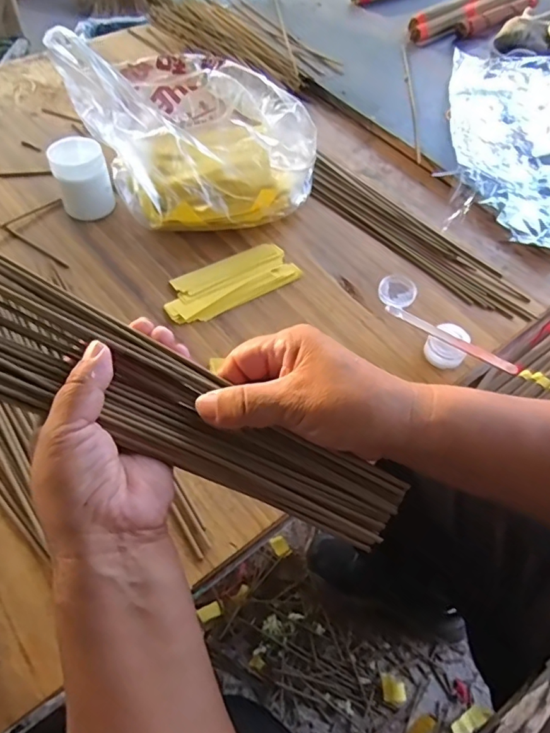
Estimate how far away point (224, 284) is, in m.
0.497
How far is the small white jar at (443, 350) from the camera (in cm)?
45.4
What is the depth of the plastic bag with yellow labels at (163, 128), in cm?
52.7
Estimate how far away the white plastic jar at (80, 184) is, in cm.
52.6
